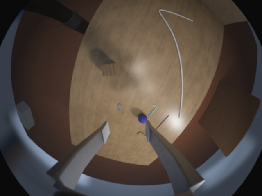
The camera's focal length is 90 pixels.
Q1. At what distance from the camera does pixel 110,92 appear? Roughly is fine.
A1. Approximately 37 cm.

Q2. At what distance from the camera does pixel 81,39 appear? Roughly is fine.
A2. Approximately 79 cm.

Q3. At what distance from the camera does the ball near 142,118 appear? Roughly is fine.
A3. Approximately 37 cm.

